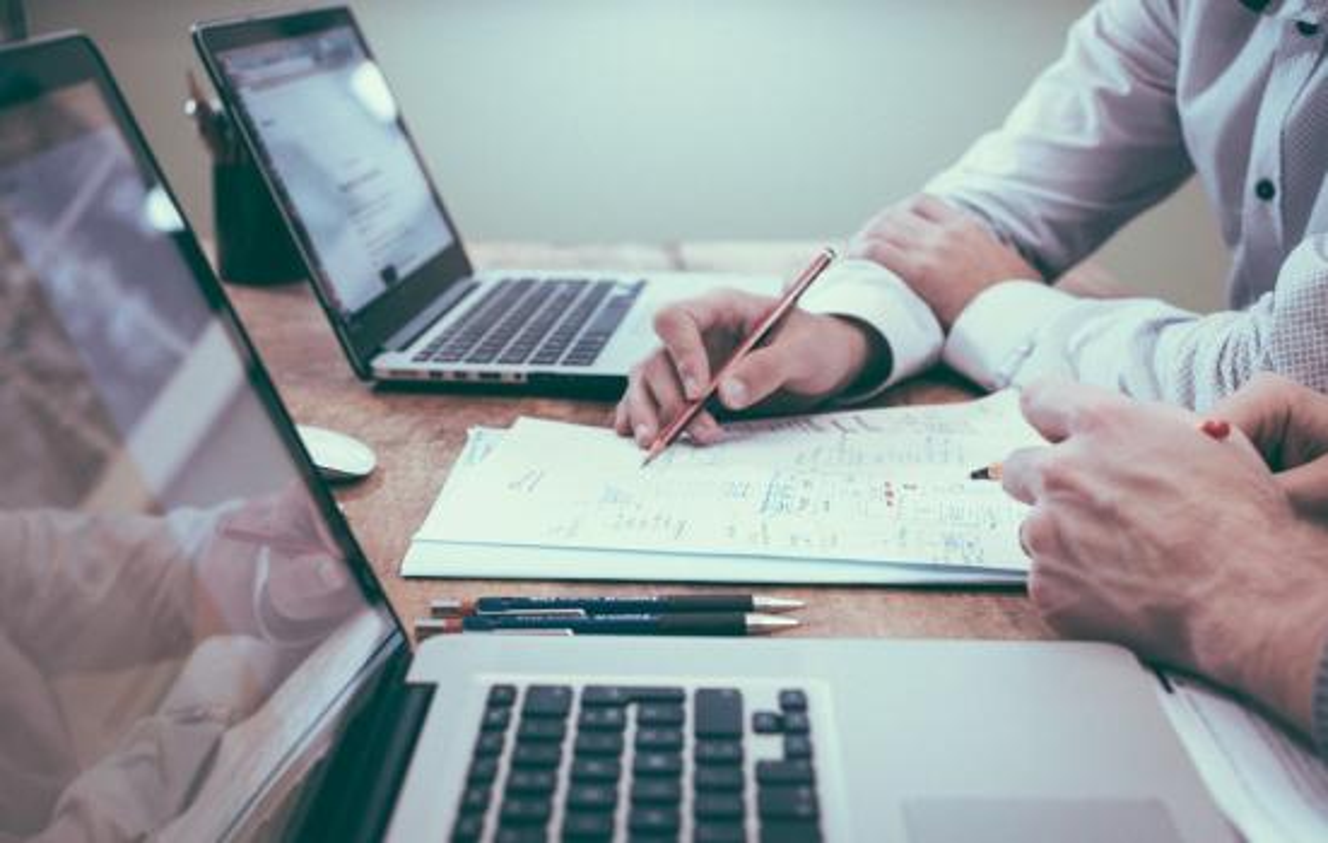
How far apart are the pen located at [608, 622] and the laptop keyboard located at [536, 323] in real space, point to point? Tell me briefly. Approximately 13.7 inches.
Tell which is farther away: the laptop keyboard located at [536, 323] or the orange pencil located at [743, 352]. Answer in a sentence. The laptop keyboard is more distant.
What's the camera depth reading for the pencil located at [1203, 427]? Answer in a sentence. The depth is 27.4 inches.
i need the depth for the handwritten note located at [755, 492]
Answer in a sentence. I'd say 30.2 inches.
